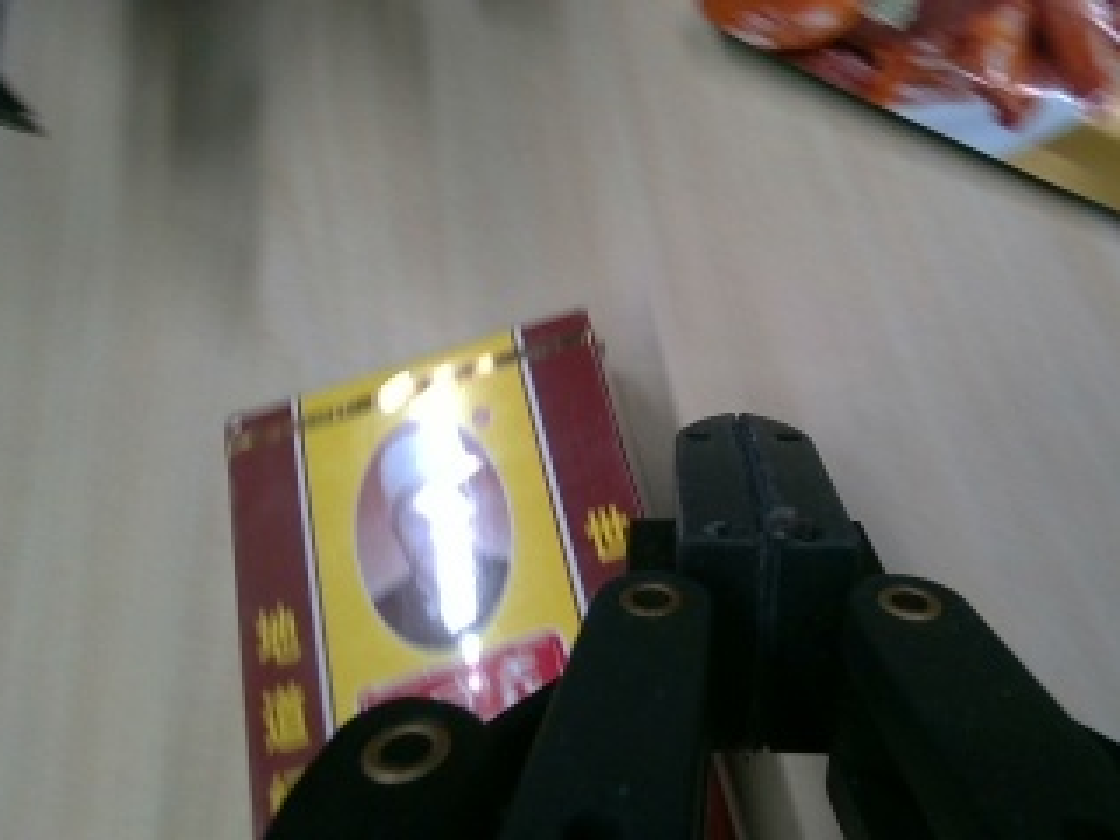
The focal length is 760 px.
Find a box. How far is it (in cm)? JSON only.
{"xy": [432, 484], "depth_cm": 10.5}
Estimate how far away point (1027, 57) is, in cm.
14.4
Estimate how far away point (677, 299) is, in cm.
14.0
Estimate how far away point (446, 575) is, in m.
0.100
